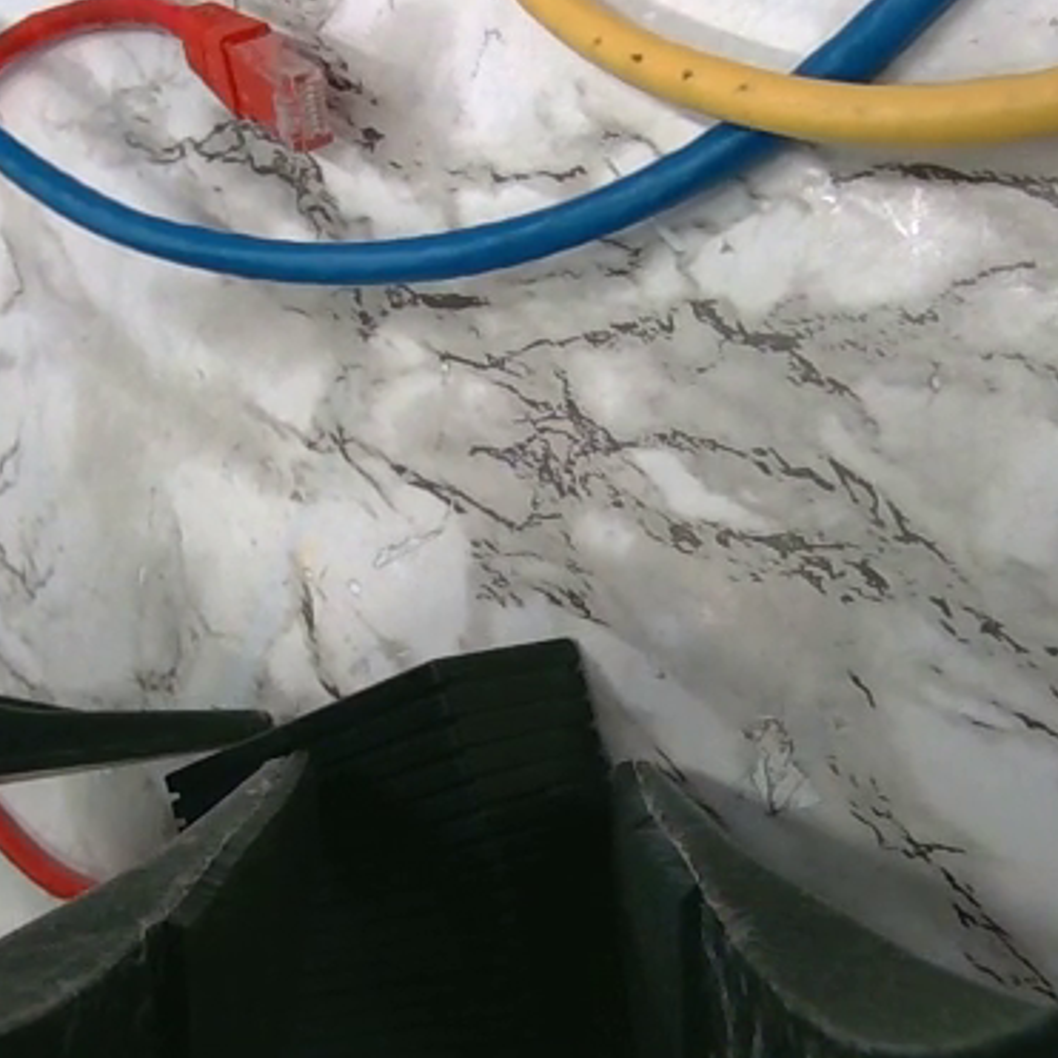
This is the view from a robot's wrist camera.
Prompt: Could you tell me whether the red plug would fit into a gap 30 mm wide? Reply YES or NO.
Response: YES.

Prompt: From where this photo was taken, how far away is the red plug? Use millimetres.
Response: 175

